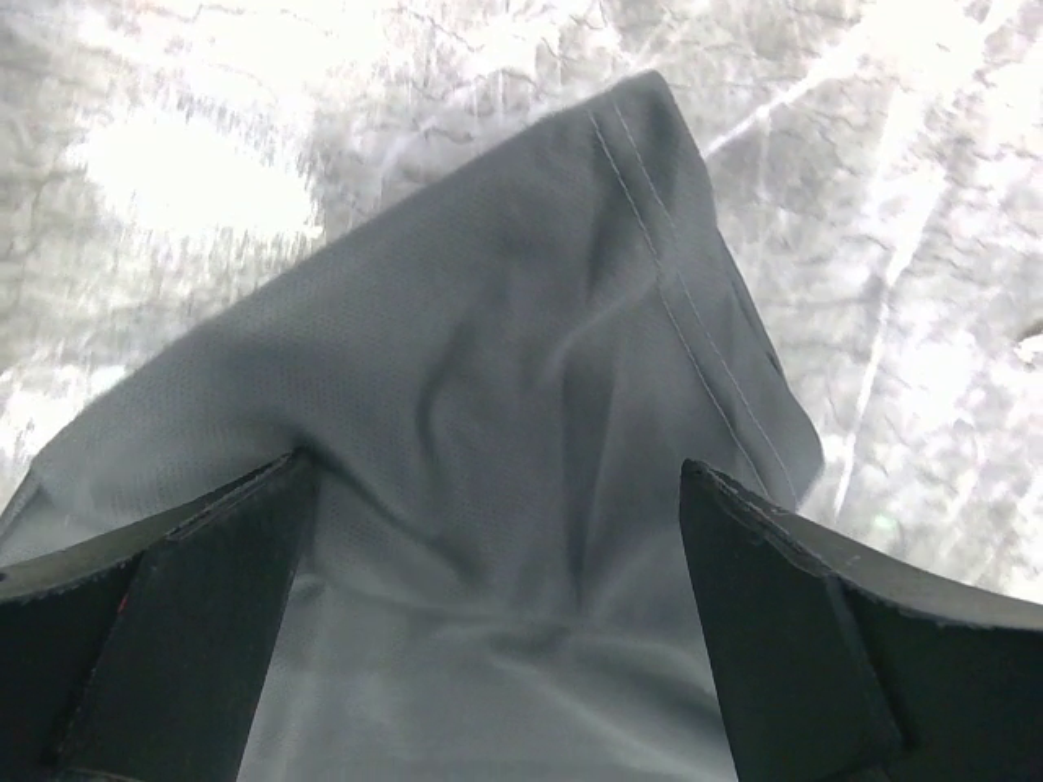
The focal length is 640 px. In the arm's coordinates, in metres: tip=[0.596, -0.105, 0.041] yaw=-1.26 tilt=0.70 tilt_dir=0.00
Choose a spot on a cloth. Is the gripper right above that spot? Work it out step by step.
Cloth: at (501, 365)
Where the gripper would land: (486, 459)
Offset right in the picture ≈ 0.004 m
Offset up in the picture ≈ 0.024 m
Picture right, in the arm's axes = (cos(yaw), sin(yaw)) = (cos(-1.26), sin(-1.26)) = (0.306, -0.952)
Picture up, in the arm's axes = (-sin(yaw), cos(yaw)) = (0.952, 0.306)
Move = offset right · picture right + offset up · picture up = 0.004 · (0.306, -0.952) + 0.024 · (0.952, 0.306) = (0.024, 0.004) m
Goal = tip + move = (0.596, -0.105) + (0.024, 0.004) = (0.620, -0.101) m
Length of the move = √(0.024² + 0.004²) = 0.024 m
Lined up (within 0.02 m)? 0.024 ≥ 0.02, so no
